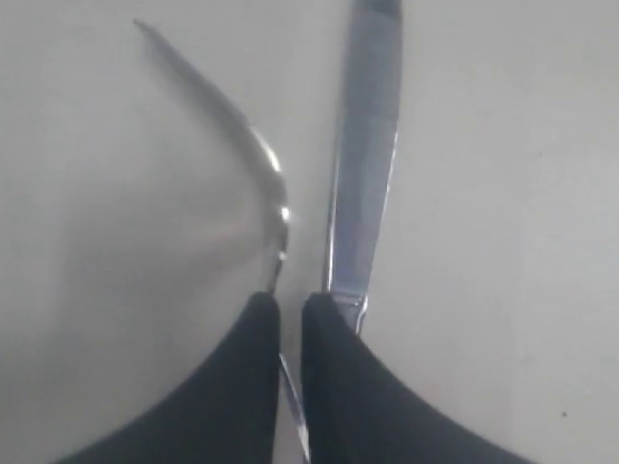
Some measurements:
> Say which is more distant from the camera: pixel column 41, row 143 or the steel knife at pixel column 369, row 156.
The steel knife at pixel column 369, row 156.
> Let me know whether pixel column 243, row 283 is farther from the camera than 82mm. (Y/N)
Y.
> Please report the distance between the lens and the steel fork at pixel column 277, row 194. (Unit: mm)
154mm.
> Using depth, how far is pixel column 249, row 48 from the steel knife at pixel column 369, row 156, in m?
0.05m.
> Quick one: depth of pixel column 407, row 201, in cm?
17cm.
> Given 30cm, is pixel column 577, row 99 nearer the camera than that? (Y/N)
Y.
